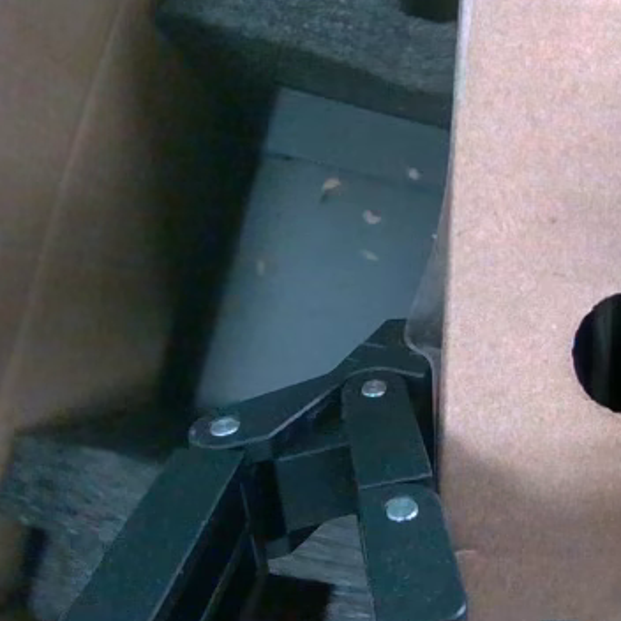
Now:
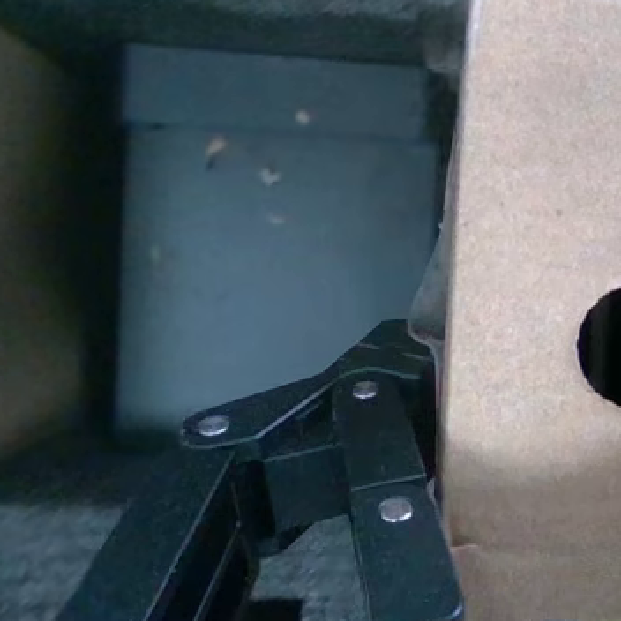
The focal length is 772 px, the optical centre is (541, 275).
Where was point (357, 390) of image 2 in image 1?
on the gripper
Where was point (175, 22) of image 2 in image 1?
[330, 78]
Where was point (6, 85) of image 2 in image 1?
[178, 103]
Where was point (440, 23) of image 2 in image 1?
hidden
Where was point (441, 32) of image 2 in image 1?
hidden
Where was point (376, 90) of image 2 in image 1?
hidden
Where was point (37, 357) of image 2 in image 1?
[145, 334]
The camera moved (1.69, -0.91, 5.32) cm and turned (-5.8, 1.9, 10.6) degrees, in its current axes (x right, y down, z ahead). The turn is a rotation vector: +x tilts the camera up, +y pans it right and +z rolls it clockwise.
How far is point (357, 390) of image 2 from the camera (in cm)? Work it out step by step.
Match in image 1: it moves with the camera, so can't triangulate
Depth by eye ≈ 11.7 cm
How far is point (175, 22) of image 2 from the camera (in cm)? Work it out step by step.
Match in image 1: (330, 78)
Lens distortion: small
Without the rotation = (330, 78) rotated by (5.8, -1.9, -10.6) degrees = (254, 37)
Shift in x = 254 − 175 = 79 px
Pixels from centre = 254 − 541 = -287 px
Depth = (focal length × move right − pixels from centre × move ahead) ÷ shift = (772 × 1.69 − (-287) × 5.32) ÷ 79 = (1304.68 − (-1526.84)) ÷ 79 = 2831.52 ÷ 79 = 35.8 cm
